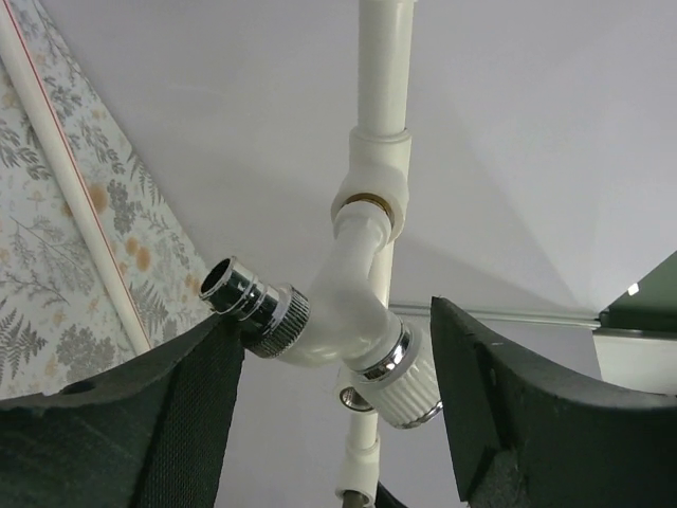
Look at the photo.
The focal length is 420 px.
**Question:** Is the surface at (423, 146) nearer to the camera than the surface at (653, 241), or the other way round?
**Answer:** surface at (423, 146)

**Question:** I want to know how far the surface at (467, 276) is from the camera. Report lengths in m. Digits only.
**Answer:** 0.909

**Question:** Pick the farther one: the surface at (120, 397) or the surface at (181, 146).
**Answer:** surface at (181, 146)

